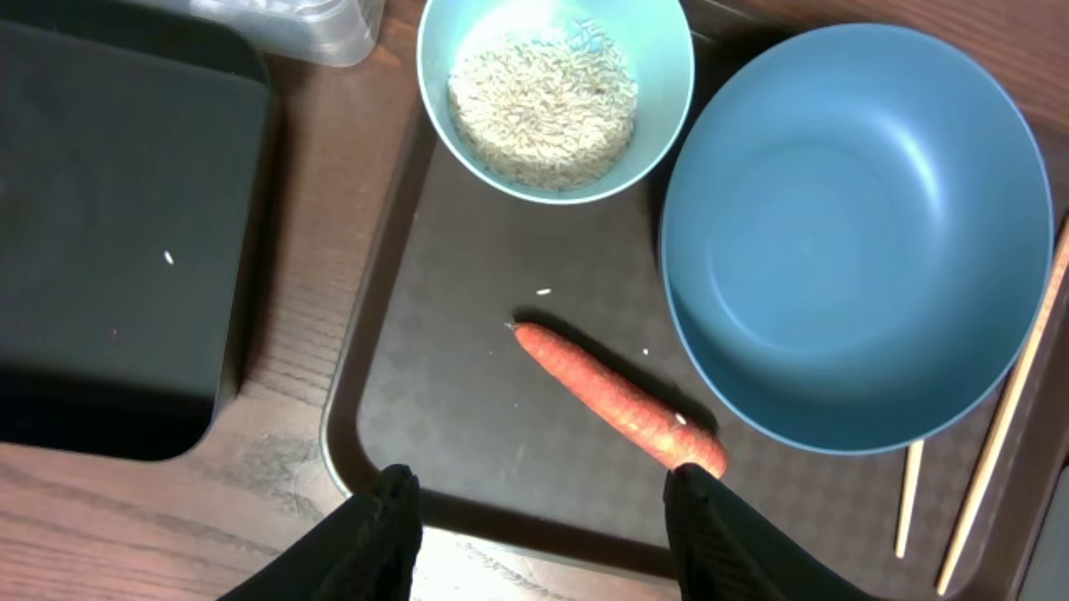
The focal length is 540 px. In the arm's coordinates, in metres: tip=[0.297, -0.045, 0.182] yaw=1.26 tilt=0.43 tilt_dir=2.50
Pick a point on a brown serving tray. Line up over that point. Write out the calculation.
Brown serving tray: at (446, 406)
Where the gripper would land: (483, 347)
Error right in the image ≈ -0.018 m
Error up in the image ≈ -0.031 m
Image right, in the arm's axes = (cos(yaw), sin(yaw)) = (cos(1.26), sin(1.26)) = (0.306, 0.952)
Image up, in the arm's axes = (-sin(yaw), cos(yaw)) = (-0.952, 0.306)
Move = error right * image right + error up * image up = -0.018 * (0.306, 0.952) + (-0.031) * (-0.952, 0.306) = (0.024, -0.027) m
Target = tip + move = (0.297, -0.045) + (0.024, -0.027) = (0.321, -0.072) m
Distance to move = sqrt(0.024^2 + (-0.027)^2) = 0.036 m
Lined up before the move (within 0.02 m)? 0.036 >= 0.02, so no
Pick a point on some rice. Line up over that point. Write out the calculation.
Rice: at (543, 90)
Where the gripper would land: (483, 347)
Error right in the image ≈ 0.027 m
Error up in the image ≈ 0.126 m
Image right, in the arm's axes = (cos(yaw), sin(yaw)) = (cos(1.26), sin(1.26)) = (0.306, 0.952)
Image up, in the arm's axes = (-sin(yaw), cos(yaw)) = (-0.952, 0.306)
Move = error right * image right + error up * image up = 0.027 * (0.306, 0.952) + 0.126 * (-0.952, 0.306) = (-0.112, 0.064) m
Target = tip + move = (0.297, -0.045) + (-0.112, 0.064) = (0.185, 0.019) m
Distance to move = sqrt((-0.112)^2 + 0.064^2) = 0.129 m
Lined up before the move (within 0.02 m)? 0.129 >= 0.02, so no
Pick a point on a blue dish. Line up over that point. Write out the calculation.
Blue dish: at (859, 224)
Where the gripper would land: (483, 347)
Error right in the image ≈ 0.207 m
Error up in the image ≈ 0.069 m
Image right, in the arm's axes = (cos(yaw), sin(yaw)) = (cos(1.26), sin(1.26)) = (0.306, 0.952)
Image up, in the arm's axes = (-sin(yaw), cos(yaw)) = (-0.952, 0.306)
Move = error right * image right + error up * image up = 0.207 * (0.306, 0.952) + 0.069 * (-0.952, 0.306) = (-0.002, 0.218) m
Target = tip + move = (0.297, -0.045) + (-0.002, 0.218) = (0.295, 0.173) m
Distance to move = sqrt((-0.002)^2 + 0.218^2) = 0.218 m
Lined up before the move (within 0.02 m)? 0.218 >= 0.02, so no
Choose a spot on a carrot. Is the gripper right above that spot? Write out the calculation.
Carrot: at (680, 443)
Where the gripper would land: (483, 347)
Error right in the image ≈ 0.096 m
Error up in the image ≈ -0.045 m
Image right, in the arm's axes = (cos(yaw), sin(yaw)) = (cos(1.26), sin(1.26)) = (0.306, 0.952)
Image up, in the arm's axes = (-sin(yaw), cos(yaw)) = (-0.952, 0.306)
Move = error right * image right + error up * image up = 0.096 * (0.306, 0.952) + (-0.045) * (-0.952, 0.306) = (0.072, 0.078) m
Target = tip + move = (0.297, -0.045) + (0.072, 0.078) = (0.369, 0.033) m
Distance to move = sqrt(0.072^2 + 0.078^2) = 0.106 m
Lined up (within 0.02 m)? 0.106 >= 0.02, so no
